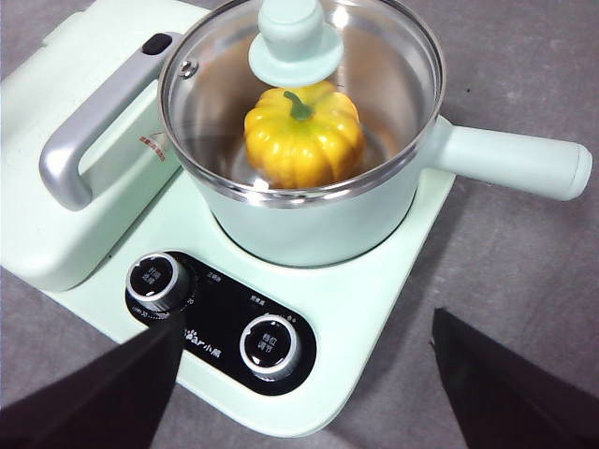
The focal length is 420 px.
gripper line-up move for the pumpkin seen at (x=303, y=134) (inches; use signs: + is right and up):
[+0, +1]
tool tip to the small steamer seen at (x=309, y=220) along axis (inches):
4
TCP advance needed to reach the pumpkin seen at (x=303, y=134) (inches):
6
